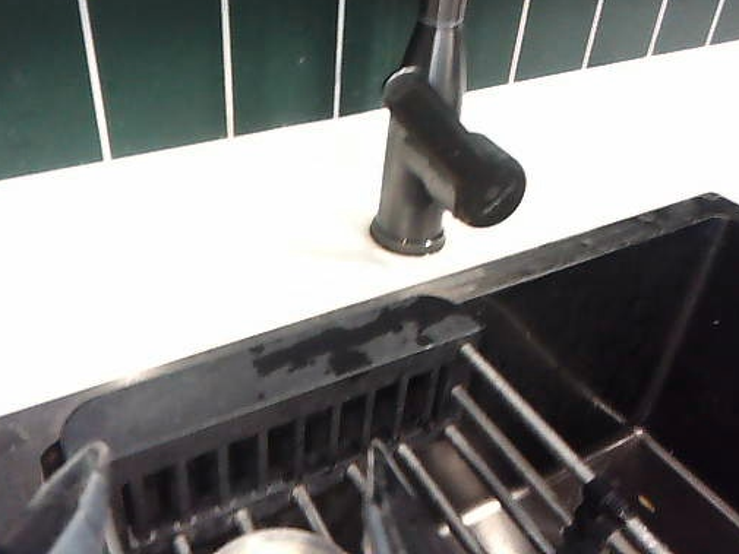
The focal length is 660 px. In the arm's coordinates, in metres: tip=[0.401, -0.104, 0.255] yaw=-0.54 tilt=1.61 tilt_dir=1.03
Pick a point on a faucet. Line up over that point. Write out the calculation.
Faucet: pixel (442, 132)
Going straight down, the gripper lands: below the picture
Gap right in the picture ≈ 0.078 m
Gap up in the picture ≈ 0.258 m
Picture right, in the arm's axes = (cos(yaw), sin(yaw)) = (cos(-0.54), sin(-0.54)) = (0.858, -0.514)
Picture up, in the arm's axes = (-sin(yaw), cos(yaw)) = (0.514, 0.858)
Move = gap right * picture right + gap up * picture up = 0.078 * (0.858, -0.514) + 0.258 * (0.514, 0.858) = (0.200, 0.181) m
Target = tip + move = (0.401, -0.104) + (0.200, 0.181) = (0.601, 0.077) m
Distance to move = sqrt(0.200^2 + 0.181^2) = 0.270 m
Lined up before the move (within 0.02 m)? 0.270 >= 0.02, so no
